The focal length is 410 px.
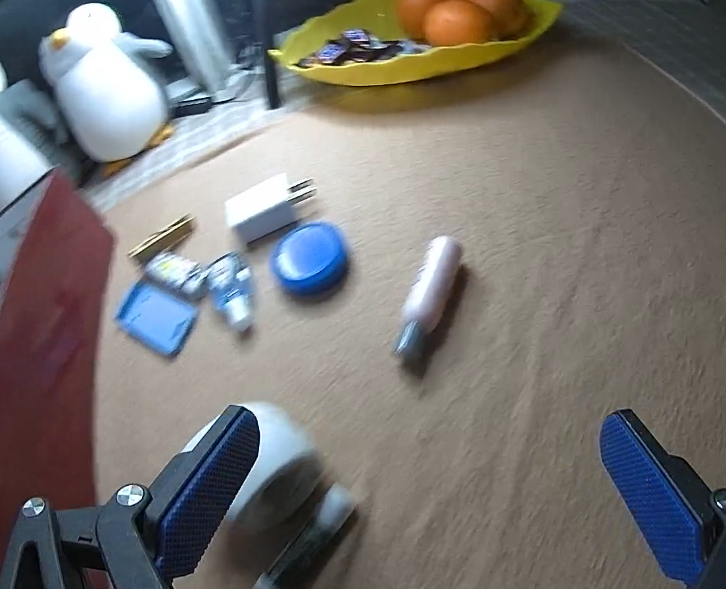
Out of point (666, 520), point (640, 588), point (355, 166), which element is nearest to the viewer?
point (666, 520)

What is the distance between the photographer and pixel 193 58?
419 mm

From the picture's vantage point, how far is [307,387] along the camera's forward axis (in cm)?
22.3

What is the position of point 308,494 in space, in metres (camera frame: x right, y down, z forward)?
(-0.031, 0.100, 0.186)

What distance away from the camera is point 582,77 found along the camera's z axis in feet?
1.042

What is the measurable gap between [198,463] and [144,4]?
556mm

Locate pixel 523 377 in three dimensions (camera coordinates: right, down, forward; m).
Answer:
(0.082, 0.044, 0.195)

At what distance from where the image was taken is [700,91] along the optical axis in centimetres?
28.1

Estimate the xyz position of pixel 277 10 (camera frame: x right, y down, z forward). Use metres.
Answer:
(-0.129, -0.370, 0.432)

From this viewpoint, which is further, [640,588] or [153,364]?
[153,364]

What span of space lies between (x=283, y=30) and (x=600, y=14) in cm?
44.5

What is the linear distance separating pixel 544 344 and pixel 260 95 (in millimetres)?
401

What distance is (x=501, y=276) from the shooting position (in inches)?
9.00

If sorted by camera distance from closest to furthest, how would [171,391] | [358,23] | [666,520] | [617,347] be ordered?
[666,520] → [617,347] → [171,391] → [358,23]

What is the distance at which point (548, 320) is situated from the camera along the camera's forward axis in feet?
0.678

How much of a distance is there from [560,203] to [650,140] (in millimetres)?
124

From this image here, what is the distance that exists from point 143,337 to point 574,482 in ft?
0.951

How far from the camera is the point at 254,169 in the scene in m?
0.339

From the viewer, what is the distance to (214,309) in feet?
0.878

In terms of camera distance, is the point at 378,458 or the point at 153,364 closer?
the point at 378,458

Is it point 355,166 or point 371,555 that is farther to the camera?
point 355,166

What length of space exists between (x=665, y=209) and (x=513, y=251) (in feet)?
0.403

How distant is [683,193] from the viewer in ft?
0.737
